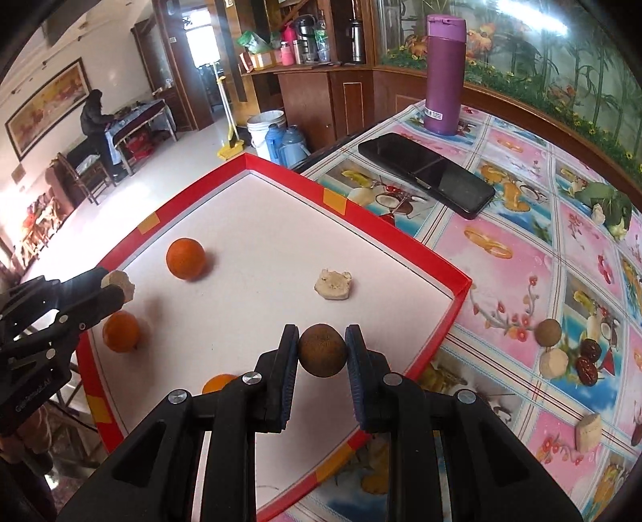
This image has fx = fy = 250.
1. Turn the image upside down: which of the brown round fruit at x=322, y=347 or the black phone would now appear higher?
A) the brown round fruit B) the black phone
A
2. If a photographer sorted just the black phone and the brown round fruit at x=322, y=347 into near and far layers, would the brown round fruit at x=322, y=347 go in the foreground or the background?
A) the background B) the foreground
B
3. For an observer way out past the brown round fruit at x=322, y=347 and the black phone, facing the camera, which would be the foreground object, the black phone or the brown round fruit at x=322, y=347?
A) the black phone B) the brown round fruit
A
